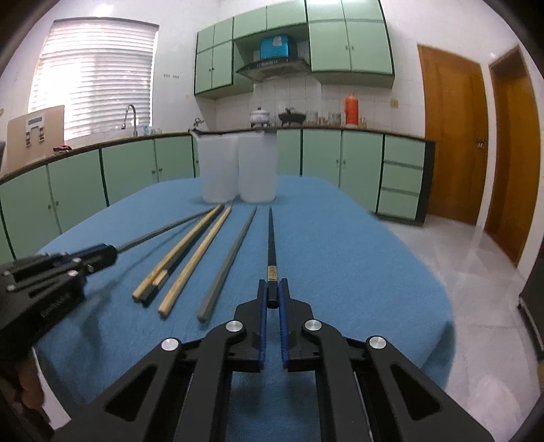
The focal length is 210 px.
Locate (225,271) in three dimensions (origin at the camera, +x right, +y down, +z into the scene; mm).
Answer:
(-40, 34, 177)

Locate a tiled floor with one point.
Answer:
(476, 258)

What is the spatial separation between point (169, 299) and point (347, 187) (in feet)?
5.998

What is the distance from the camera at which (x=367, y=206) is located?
1.719m

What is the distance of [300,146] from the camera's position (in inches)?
70.65

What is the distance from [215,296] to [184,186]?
48.2cm

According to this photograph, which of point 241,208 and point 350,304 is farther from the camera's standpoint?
point 241,208

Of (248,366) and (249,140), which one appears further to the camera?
(249,140)

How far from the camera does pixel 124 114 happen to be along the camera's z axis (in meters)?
1.459

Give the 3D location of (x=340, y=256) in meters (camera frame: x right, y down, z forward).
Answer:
(0.069, 0.024, 0.202)

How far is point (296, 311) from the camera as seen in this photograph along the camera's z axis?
0.086m

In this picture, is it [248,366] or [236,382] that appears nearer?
[248,366]

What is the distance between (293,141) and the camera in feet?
5.932

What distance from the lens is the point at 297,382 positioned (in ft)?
0.288

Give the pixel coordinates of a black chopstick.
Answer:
(270, 238)

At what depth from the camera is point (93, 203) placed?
41.80 inches

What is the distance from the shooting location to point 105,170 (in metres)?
1.095

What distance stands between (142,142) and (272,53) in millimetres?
1695

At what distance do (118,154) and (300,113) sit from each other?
1.712m
